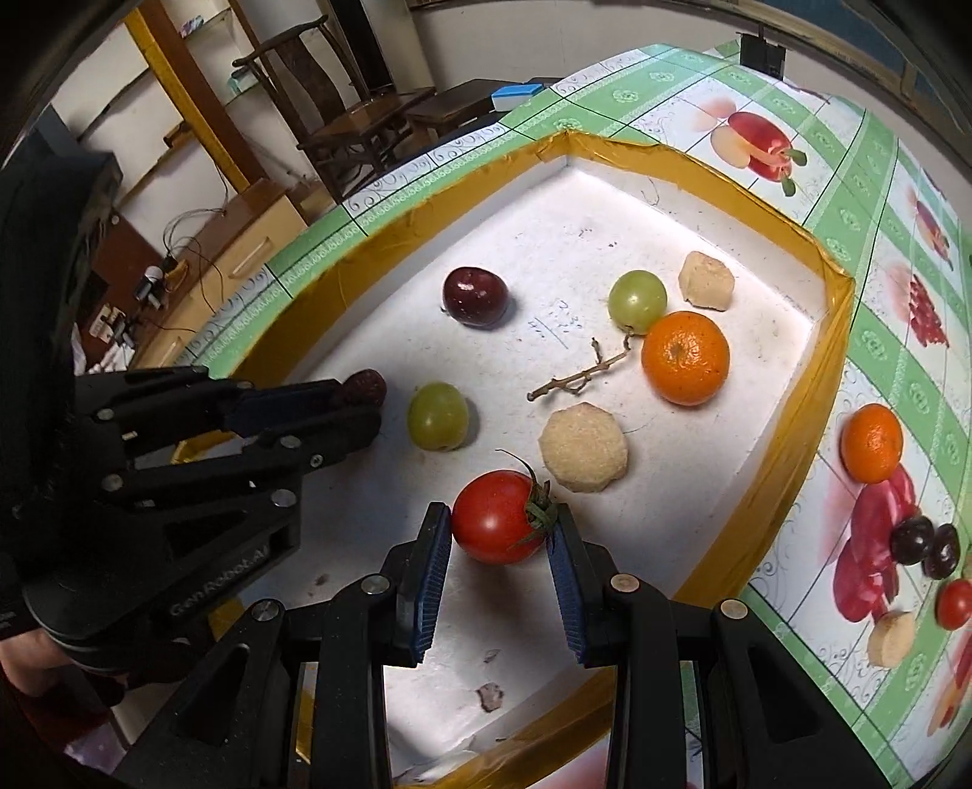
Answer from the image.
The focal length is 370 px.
[request] Please work out how wide the pale tan chunk near (582, 442) is. Round it.
[reply] 1 in
[request] camera to the tomato near (491, 527) distance pls
Round it.
[reply] 4 in
[request] How far is the pale tan chunk near (582, 442) from me, looking through this camera? Round it.
[reply] 5 in
